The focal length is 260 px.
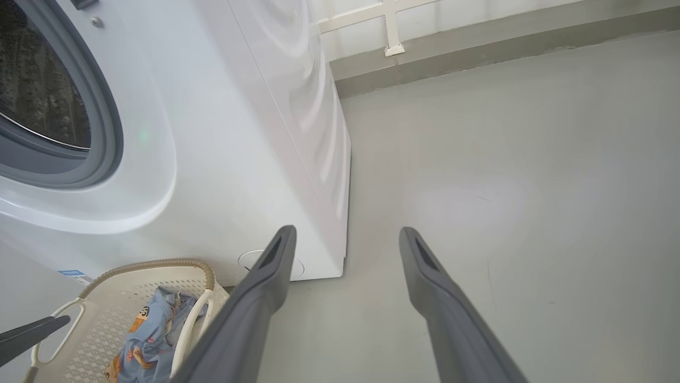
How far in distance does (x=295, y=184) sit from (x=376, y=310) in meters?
0.233

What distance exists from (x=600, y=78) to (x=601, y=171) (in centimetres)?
36.2

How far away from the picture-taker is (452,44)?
828 mm

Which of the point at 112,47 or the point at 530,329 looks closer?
the point at 112,47

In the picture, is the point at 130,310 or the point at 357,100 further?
the point at 357,100

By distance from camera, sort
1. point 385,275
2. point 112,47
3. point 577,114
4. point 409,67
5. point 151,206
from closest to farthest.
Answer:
point 112,47, point 151,206, point 385,275, point 577,114, point 409,67

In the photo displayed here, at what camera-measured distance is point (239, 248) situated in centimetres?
38.2

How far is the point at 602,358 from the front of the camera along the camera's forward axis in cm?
27.0

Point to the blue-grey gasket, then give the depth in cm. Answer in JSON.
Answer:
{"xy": [100, 122], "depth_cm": 26.0}

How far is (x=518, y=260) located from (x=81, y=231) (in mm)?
659

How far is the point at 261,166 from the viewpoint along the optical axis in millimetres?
270

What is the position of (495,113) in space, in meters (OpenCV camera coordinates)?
(0.391, -0.188, 0.642)

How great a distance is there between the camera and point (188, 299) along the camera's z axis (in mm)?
465

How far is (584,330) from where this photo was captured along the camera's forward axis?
0.294 metres

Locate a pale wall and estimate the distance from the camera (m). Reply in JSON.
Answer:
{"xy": [478, 16], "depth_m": 0.880}

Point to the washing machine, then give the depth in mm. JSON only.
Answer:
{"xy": [229, 132], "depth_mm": 243}

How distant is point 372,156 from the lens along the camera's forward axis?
2.156 ft

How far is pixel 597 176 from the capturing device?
1.425ft

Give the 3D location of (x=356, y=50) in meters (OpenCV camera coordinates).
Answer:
(0.064, -0.495, 0.929)

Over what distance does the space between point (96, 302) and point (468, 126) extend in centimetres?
84.2
